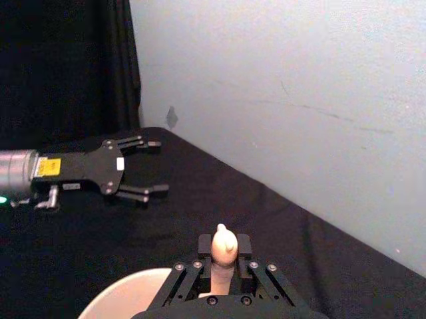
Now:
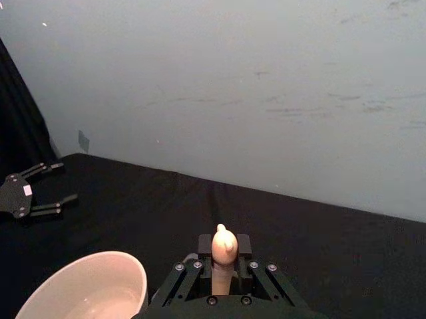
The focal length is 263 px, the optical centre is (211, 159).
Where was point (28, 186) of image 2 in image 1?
[121, 159]
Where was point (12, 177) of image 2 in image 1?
[108, 144]
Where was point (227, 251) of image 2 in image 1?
moved
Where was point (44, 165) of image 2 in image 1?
[141, 139]
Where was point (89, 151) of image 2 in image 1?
[174, 129]
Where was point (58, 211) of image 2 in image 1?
[146, 199]
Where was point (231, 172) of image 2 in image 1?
[338, 211]
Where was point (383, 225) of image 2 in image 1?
out of view
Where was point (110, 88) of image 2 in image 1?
[223, 72]
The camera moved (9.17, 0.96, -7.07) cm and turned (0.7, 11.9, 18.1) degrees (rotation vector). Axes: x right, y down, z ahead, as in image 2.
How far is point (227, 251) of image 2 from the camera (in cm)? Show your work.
In image 1: it moved, so can't triangulate
Depth ≈ 14.6 cm
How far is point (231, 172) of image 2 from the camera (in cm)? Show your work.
In image 1: (338, 211)
Lens distortion: small
With the camera's turn undone = (338, 211) rotated by (-0.7, -11.9, -18.1) degrees = (286, 179)
Shift in x = 286 - 231 = 55 px
Pixels from centre = 286 - 211 = 75 px
Depth = (focal length × move right - pixels from centre × move ahead) / shift = (263 × 9.17 - 75 × (-7.07)) / 55 = (2411.71 - (-530.25)) / 55 = 2941.96 / 55 = 53.5 cm
